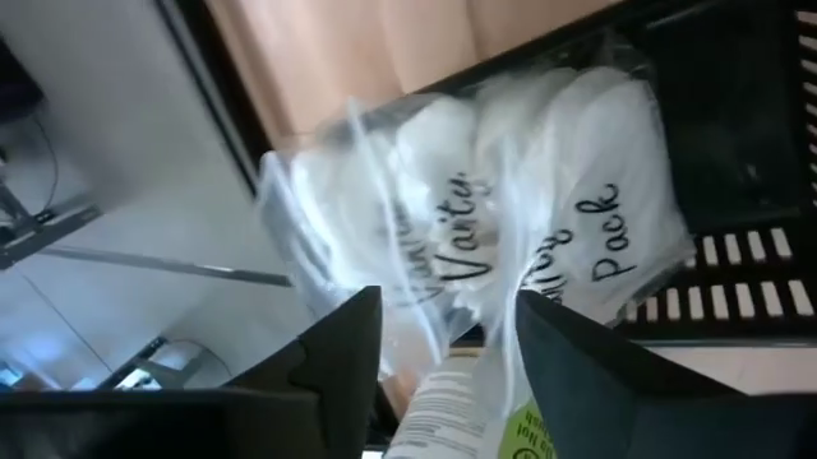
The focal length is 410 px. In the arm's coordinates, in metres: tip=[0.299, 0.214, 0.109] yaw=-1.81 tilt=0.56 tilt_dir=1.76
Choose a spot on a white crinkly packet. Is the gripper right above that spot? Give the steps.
White crinkly packet: pixel (511, 211)
Spot straight below the gripper: (489, 251)
Offset right in the picture ≈ 0.005 m
Offset up in the picture ≈ 0.016 m
Picture right, in the arm's axes = (cos(yaw), sin(yaw)) = (cos(-1.81), sin(-1.81)) = (-0.237, -0.972)
Picture up, in the arm's axes = (-sin(yaw), cos(yaw)) = (0.972, -0.237)
Move = offset right * picture right + offset up * picture up = 0.005 * (-0.237, -0.972) + 0.016 * (0.972, -0.237) = (0.014, -0.009) m
Goal = tip + move = (0.299, 0.214) + (0.014, -0.009) = (0.313, 0.205) m
Length of the move = sqrt(0.014^2 + (-0.009)^2) = 0.017 m
Lined up (within 0.02 m)? 0.017 < 0.02, so yes
